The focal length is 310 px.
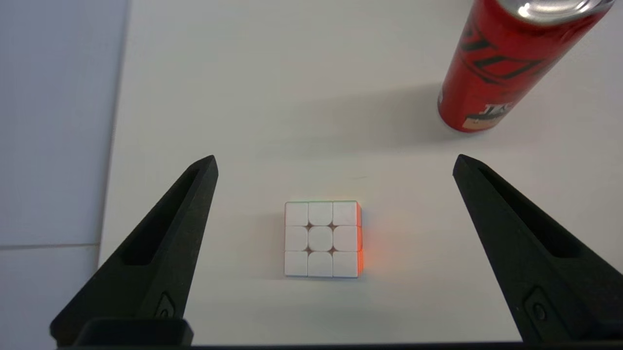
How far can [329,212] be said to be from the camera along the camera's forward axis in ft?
0.770

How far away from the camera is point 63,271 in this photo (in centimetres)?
33.7

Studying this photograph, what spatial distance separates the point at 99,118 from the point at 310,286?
309 mm

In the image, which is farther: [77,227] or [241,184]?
[77,227]

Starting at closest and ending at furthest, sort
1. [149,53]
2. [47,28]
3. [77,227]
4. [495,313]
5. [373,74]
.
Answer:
[495,313], [373,74], [77,227], [149,53], [47,28]

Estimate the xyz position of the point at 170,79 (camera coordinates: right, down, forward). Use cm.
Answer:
(-16.6, -11.3, 35.5)

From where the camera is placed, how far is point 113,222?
33.5 cm

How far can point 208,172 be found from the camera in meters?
0.112

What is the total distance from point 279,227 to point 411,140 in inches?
5.78

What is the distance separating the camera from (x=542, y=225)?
85 millimetres

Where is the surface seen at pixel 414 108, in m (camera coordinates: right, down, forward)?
(0.092, -0.066, 0.293)

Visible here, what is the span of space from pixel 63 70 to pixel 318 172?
35.0 centimetres

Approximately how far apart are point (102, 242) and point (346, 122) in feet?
0.942

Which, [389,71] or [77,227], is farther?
[77,227]

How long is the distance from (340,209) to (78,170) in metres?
0.317

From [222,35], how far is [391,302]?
32.8 cm

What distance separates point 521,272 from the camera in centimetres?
8.2

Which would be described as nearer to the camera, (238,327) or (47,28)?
(238,327)

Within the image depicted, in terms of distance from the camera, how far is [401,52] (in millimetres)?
306

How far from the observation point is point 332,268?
0.227 m

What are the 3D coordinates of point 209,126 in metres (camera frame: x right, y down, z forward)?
(-0.114, -0.056, 0.334)

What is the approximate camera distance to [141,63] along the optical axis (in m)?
0.368

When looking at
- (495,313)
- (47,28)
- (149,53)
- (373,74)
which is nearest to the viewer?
(495,313)
